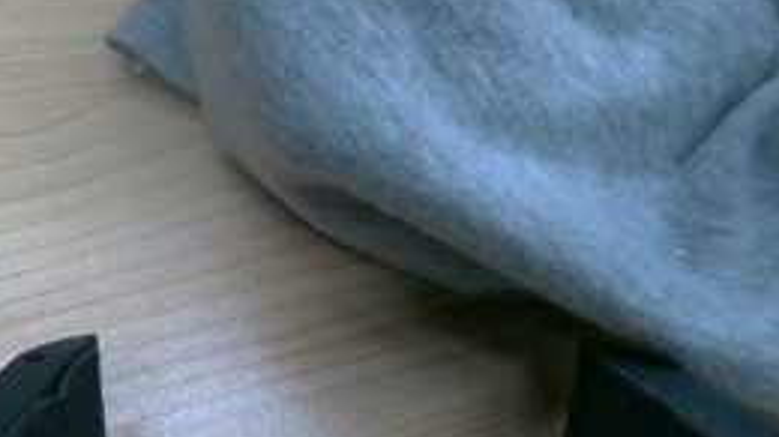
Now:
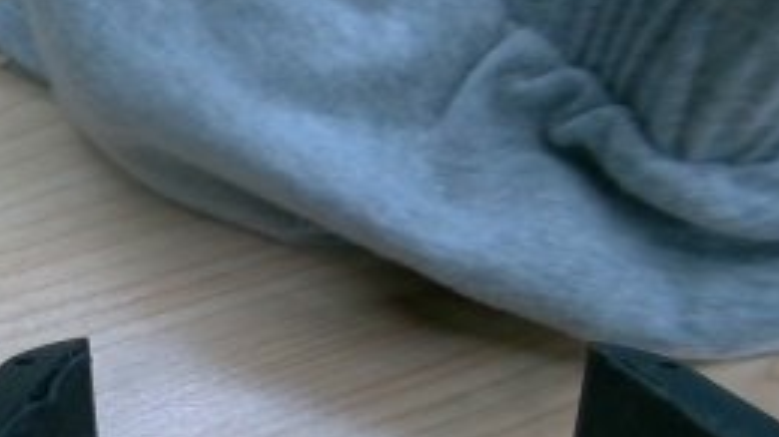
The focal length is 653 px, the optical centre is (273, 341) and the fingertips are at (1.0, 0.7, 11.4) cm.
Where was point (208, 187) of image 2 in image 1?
[383, 229]
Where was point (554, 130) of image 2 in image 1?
out of view
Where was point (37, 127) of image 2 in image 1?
[178, 145]
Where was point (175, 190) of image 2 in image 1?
[342, 231]
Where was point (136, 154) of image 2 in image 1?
[308, 191]
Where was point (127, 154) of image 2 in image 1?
[296, 190]
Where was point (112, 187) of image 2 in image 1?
[262, 218]
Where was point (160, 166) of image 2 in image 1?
[333, 205]
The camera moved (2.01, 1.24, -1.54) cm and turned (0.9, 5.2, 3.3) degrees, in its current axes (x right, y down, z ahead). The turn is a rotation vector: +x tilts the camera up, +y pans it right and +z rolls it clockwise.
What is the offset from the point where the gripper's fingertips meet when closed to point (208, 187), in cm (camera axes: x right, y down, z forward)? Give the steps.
Match in image 1: (383, 229)
Lens distortion: small
Without the rotation = (383, 229) rotated by (-0.9, -5.2, -3.3) degrees = (316, 236)
Shift in x = 316 - 208 = 108 px
Pixels from centre = 316 - 273 = 43 px
Depth = (focal length · move right - pixels from centre · move ahead) / shift = (653 · 2.01 - 43 · (-1.54)) / 108 = (1312.53 - (-66.22)) / 108 = 1378.75 / 108 = 12.8 cm
Right of the camera = (x - centre x) · depth / focal length = (208 - 273) · 12.8 / 653 = -1.3 cm
Down from the camera = (y - centre y) · depth / focal length = (187 - 341) · 12.8 / 653 = -3.0 cm
From the fingertips = (right, down, depth) - fingertips = (-1.3, -3.0, 12.8) - (1.0, 0.7, 11.4) = (-2.3, -3.7, 1.4) cm
If I closed now, would that point be between the fingertips? no
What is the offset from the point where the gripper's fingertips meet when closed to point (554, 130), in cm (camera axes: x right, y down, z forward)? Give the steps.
Match in image 1: out of view, so can't triangulate
Estimated depth ≈ 11.2 cm
Right of the camera = (x - centre x) · depth / focal length = (554 - 273) · 11.2 / 653 = 4.8 cm
Down from the camera = (y - centre y) · depth / focal length = (130 - 341) · 11.2 / 653 = -3.6 cm
From the fingertips = (right, down, depth) - fingertips = (4.8, -3.6, 11.2) - (1.0, 0.7, 11.4) = (3.8, -4.3, -0.2) cm
If I closed now, would that point be between the fingertips? no
